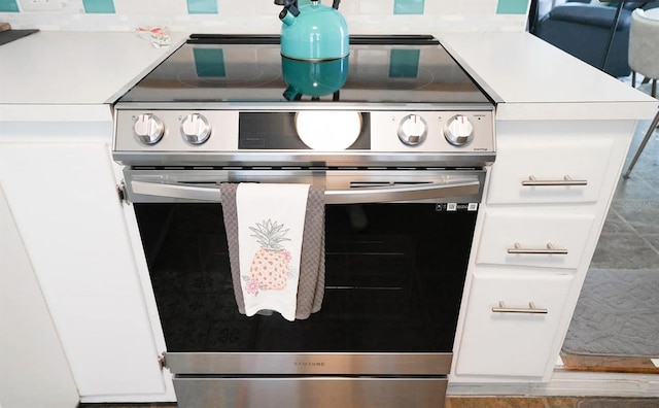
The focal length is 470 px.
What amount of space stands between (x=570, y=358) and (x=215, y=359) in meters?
1.03

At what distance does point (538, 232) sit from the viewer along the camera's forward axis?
1.04 m

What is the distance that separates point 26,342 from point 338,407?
0.78 meters

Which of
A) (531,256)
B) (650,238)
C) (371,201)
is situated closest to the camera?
(371,201)

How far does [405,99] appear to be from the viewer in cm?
91

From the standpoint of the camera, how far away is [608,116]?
0.92m

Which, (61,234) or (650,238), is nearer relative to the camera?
(61,234)

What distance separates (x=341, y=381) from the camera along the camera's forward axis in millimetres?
1210

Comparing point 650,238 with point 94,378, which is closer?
point 94,378

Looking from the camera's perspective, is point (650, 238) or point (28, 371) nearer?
point (28, 371)

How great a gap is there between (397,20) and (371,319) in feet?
2.99

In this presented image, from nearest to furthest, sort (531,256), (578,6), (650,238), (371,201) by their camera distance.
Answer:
(371,201), (531,256), (650,238), (578,6)

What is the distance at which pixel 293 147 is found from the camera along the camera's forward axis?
87 cm

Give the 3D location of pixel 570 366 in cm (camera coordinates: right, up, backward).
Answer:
(70, -47, -136)

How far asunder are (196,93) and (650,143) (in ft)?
10.4

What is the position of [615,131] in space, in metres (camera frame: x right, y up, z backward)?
(0.58, 0.15, -0.95)

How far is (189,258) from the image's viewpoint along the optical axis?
1.01 m

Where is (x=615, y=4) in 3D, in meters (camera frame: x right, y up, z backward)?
(2.72, 1.90, -4.46)

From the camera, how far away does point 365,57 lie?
47.7 inches

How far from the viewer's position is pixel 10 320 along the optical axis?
39.8 inches

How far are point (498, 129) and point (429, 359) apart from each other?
1.94ft

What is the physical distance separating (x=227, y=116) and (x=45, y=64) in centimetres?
56

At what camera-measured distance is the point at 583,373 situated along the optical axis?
1.37m
